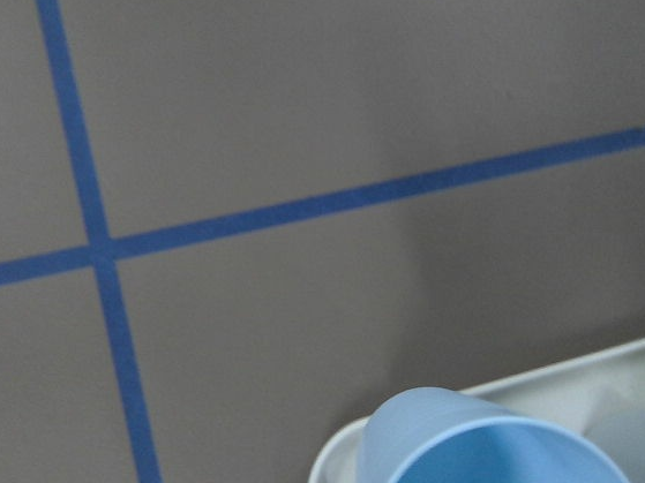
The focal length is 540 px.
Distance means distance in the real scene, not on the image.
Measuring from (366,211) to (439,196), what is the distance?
4.1 cm

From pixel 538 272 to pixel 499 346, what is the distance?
0.046 meters

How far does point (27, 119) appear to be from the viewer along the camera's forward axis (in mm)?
288

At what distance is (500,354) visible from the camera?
28.2 centimetres

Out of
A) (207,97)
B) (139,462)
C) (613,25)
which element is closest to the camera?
(139,462)

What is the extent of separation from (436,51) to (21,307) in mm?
263

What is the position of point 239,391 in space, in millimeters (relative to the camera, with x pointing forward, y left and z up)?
(272, 42, -76)

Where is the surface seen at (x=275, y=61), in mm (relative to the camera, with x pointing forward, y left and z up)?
(301, 26, 101)

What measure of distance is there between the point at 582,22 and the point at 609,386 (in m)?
0.209

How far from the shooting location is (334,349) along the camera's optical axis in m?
0.278

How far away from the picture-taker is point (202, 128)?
0.293 metres

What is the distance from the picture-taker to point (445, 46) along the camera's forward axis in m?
0.308

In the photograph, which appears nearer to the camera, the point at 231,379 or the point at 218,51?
the point at 231,379

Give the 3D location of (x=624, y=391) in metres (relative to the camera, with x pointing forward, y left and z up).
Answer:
(0.281, -0.160, -0.079)

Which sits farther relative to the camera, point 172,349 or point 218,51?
point 218,51

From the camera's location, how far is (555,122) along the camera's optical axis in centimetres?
30.5

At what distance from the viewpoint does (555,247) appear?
294mm

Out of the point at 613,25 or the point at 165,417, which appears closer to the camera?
the point at 165,417

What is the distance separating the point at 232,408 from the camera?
27.1cm

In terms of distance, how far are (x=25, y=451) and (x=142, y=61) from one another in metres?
0.210

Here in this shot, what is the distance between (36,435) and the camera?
10.37 inches

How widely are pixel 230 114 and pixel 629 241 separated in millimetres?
232

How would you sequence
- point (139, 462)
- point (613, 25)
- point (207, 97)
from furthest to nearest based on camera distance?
point (613, 25) → point (207, 97) → point (139, 462)
